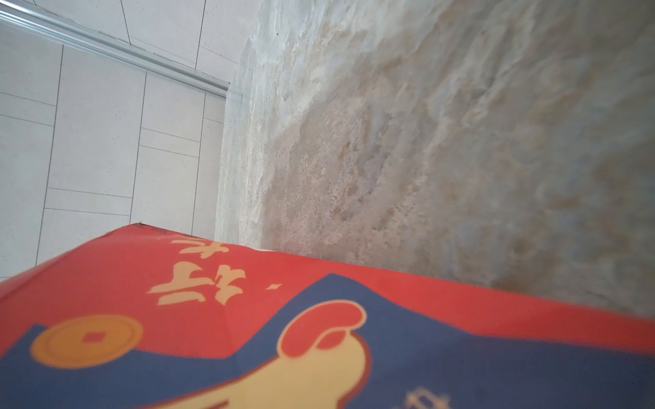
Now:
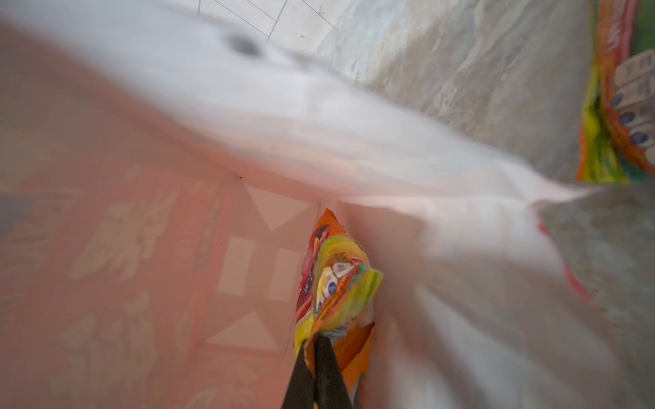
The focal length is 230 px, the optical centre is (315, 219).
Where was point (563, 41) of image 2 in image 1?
out of view
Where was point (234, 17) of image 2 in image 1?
out of view
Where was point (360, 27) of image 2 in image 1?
out of view
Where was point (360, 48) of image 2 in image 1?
out of view
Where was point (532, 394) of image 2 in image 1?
out of view
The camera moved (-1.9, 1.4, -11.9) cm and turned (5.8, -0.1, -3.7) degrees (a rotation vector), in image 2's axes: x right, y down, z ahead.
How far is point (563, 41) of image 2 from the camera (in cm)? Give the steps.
Same point in image 1: out of view, so can't triangulate
Estimated depth ≈ 12.3 cm
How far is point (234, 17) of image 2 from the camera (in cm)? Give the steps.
Same point in image 1: out of view, so can't triangulate
Estimated depth ≈ 41.3 cm
